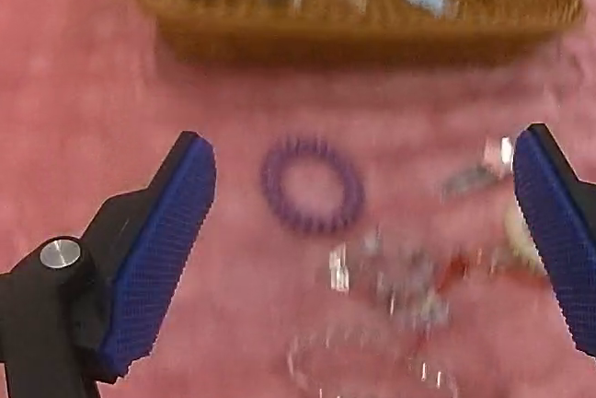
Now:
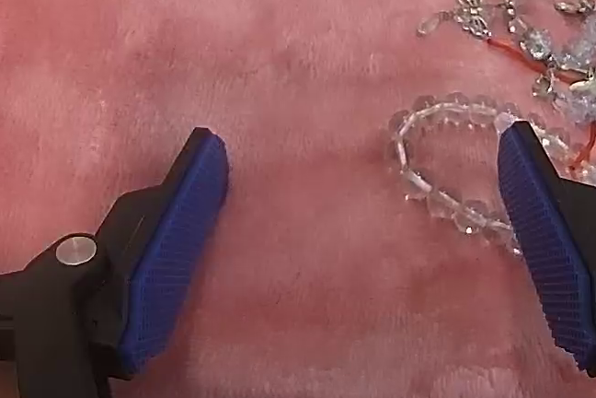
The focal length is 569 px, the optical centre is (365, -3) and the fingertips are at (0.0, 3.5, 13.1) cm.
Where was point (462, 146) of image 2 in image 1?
[331, 355]
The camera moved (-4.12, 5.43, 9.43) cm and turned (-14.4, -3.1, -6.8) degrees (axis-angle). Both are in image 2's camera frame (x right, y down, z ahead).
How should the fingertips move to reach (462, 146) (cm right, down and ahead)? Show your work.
Same point in image 1: (331, 355)
Lens distortion: too large to triangulate
Depth ≈ 13.5 cm
Right of the camera ≈ 2.4 cm
Down from the camera ≈ 3.7 cm
From the fingertips = (right, down, depth) - fingertips = (2.4, 3.7, 13.5) - (0.0, 3.5, 13.1) = (2.4, 0.2, 0.4) cm
Between the fingers? maybe
